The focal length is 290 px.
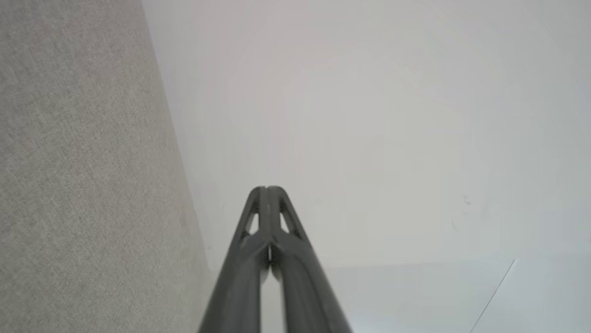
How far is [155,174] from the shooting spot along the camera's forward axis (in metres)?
0.308

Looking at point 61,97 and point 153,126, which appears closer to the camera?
point 61,97

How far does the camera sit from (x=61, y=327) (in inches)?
6.85

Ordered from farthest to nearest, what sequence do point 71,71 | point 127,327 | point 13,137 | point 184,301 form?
1. point 184,301
2. point 127,327
3. point 71,71
4. point 13,137

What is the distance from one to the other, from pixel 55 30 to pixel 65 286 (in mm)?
166

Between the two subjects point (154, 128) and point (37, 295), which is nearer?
point (37, 295)

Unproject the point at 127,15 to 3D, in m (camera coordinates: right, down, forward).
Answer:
(-0.164, -0.148, 0.263)

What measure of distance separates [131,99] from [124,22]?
0.245 feet

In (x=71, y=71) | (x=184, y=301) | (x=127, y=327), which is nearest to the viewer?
(x=71, y=71)

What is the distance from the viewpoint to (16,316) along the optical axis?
144mm

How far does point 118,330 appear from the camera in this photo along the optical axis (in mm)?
233

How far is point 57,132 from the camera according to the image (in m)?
0.170

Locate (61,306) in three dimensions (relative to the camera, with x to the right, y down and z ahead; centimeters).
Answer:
(-14.8, 9.0, 17.4)

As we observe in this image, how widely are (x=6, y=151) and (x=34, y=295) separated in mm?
84

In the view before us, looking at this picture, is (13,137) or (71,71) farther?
(71,71)

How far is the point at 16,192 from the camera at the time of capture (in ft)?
0.469

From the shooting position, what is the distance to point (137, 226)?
0.264m

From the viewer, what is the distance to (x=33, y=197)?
15.3 cm

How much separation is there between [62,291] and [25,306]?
0.026 metres

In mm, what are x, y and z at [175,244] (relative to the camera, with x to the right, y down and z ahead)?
(-152, 99, 365)

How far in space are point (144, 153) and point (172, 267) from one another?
0.495 feet

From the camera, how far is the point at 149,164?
0.293m
